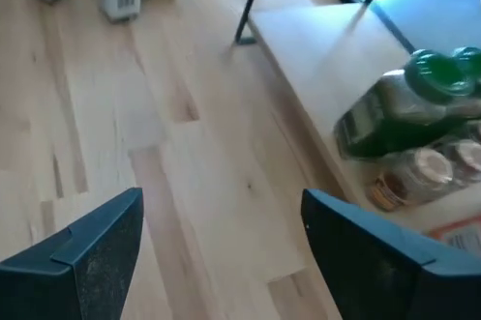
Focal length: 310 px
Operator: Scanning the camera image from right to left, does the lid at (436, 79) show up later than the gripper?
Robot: No.
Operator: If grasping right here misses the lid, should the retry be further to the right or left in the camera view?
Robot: Right.
